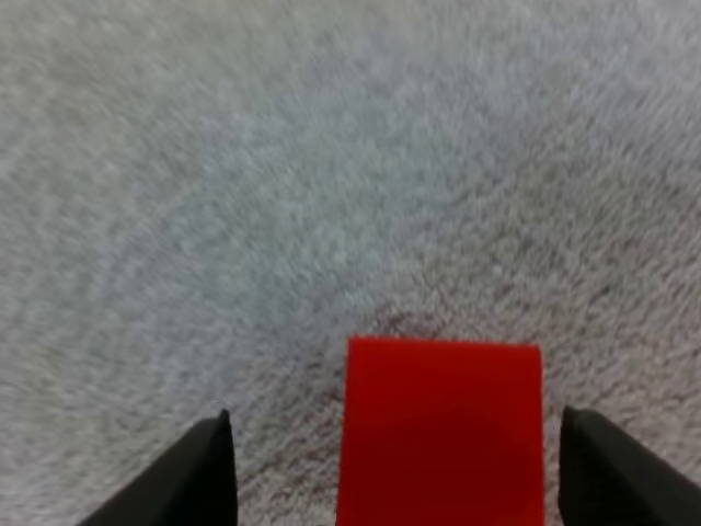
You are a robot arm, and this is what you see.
- Let me know the depth of point column 547, row 287. Give it in centimetres. Format: JSON
- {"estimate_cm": 17.2}
- Give me the depth of point column 321, row 266. Give it in centimetres. Format: JSON
- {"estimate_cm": 17.5}
- Estimate the real-world distance between point column 629, row 100 and point column 653, row 256. Give it in centimetres. Format: JSON
- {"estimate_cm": 4.5}
- Please report the distance between the lens and point column 405, row 317. Give it in centimetres. Format: JSON
- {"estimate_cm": 17.1}
- If I'm looking through this camera, how far away is point column 275, row 318 in centimetres? Format: JSON
- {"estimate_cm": 17.1}
- Estimate the camera's range to point column 136, row 459. Give it in centimetres. Format: JSON
- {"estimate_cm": 16.3}
